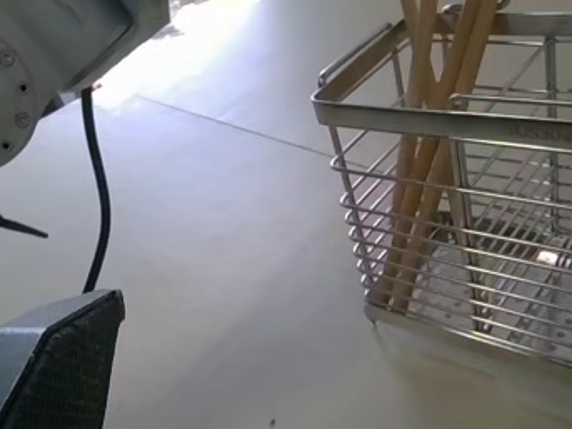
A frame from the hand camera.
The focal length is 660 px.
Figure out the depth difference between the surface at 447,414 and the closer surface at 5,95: around 7.3 centimeters
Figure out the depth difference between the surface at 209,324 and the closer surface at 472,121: around 16.3 centimeters
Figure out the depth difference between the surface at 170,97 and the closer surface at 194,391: around 37.0 centimeters
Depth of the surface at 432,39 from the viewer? around 31.0 centimeters
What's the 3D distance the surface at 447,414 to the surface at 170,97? around 51.5 centimeters
